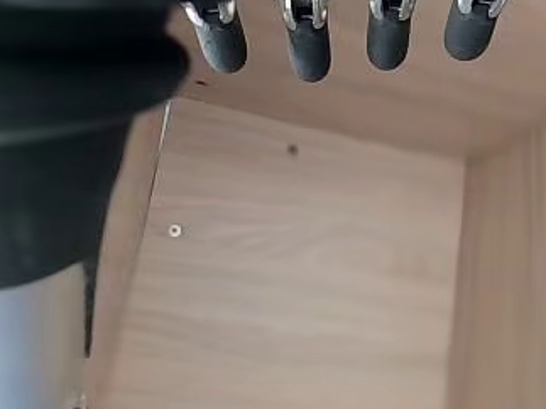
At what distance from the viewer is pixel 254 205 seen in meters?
0.535

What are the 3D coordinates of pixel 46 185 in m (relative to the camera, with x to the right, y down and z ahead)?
(-0.028, -0.002, 0.067)

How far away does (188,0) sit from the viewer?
0.224 ft

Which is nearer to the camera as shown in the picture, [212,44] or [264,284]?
[212,44]

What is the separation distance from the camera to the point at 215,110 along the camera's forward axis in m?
0.531

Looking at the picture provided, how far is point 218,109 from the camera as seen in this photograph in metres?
0.530

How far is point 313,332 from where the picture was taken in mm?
537

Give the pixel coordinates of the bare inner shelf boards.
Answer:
(313, 310)

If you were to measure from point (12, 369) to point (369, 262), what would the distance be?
0.499 meters

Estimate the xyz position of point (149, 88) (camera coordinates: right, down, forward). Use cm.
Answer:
(-1.6, -1.5, 6.8)

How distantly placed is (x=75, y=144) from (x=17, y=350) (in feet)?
0.115

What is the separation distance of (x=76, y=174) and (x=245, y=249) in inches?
18.12

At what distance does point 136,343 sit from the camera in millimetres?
488

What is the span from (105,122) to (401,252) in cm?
52.7

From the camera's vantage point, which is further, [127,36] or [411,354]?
[411,354]

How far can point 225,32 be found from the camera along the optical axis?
0.187m

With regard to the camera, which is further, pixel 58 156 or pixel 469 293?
pixel 469 293

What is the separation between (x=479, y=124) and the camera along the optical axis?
0.489 meters
